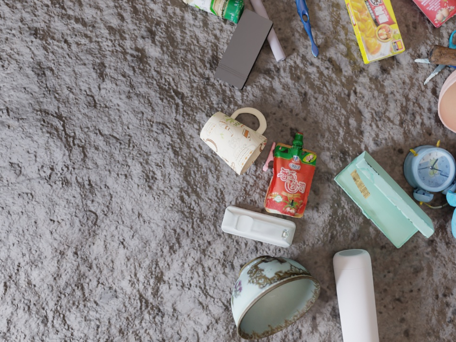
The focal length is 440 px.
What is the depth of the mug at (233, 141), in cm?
78.0
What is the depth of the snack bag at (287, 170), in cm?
79.9
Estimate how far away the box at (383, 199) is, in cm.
80.7
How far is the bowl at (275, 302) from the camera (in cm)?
75.9
